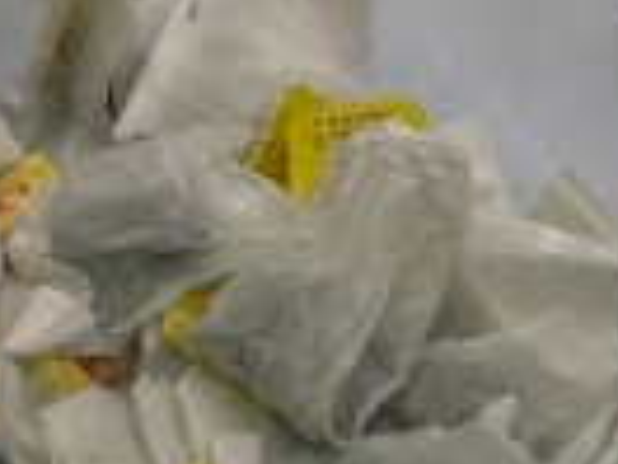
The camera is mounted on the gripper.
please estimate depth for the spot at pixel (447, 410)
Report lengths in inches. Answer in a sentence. Relative to the camera, the spot at pixel (447, 410) sits at a depth of 7.2 inches.
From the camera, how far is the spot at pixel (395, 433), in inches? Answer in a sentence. Along the camera's viewing axis, the spot at pixel (395, 433) is 7.0 inches out.
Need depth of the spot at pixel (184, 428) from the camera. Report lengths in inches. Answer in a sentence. Measured from the camera, the spot at pixel (184, 428) is 6.9 inches away.
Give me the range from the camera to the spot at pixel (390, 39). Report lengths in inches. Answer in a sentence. Relative to the camera, the spot at pixel (390, 39) sits at a depth of 9.2 inches.
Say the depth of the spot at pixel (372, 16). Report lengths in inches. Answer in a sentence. From where the picture was taken, the spot at pixel (372, 16) is about 9.1 inches away.
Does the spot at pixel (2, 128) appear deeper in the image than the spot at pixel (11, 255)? yes
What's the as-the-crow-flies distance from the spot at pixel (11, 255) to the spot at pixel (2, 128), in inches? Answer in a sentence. The spot at pixel (2, 128) lies at a distance from the spot at pixel (11, 255) of about 1.6 inches.
